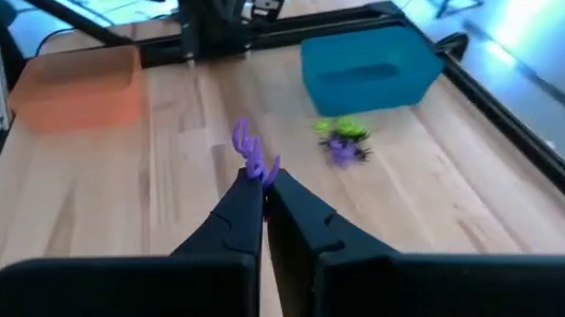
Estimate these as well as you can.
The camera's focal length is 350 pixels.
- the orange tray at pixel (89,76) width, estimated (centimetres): 19.3
